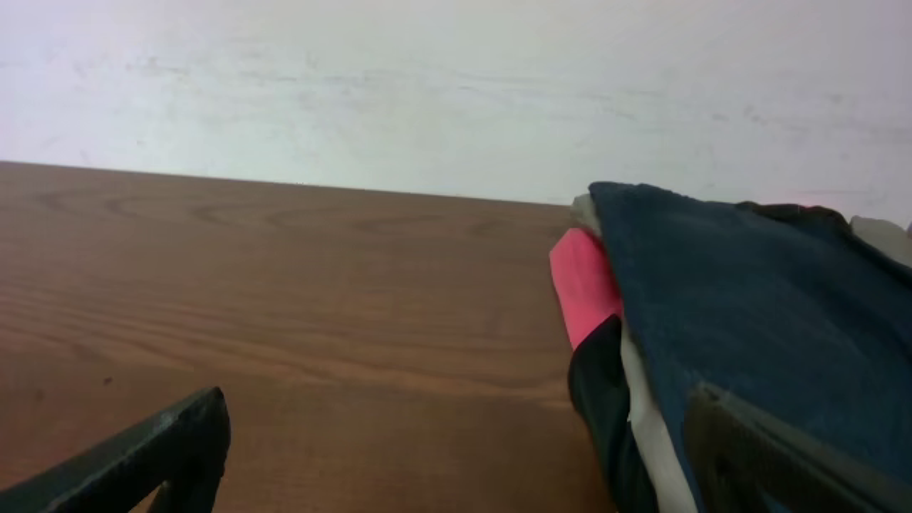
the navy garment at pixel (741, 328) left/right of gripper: right
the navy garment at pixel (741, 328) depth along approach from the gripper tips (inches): 8
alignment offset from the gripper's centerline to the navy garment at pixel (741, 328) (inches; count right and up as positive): 8, -5
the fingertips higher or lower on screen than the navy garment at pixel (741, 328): lower
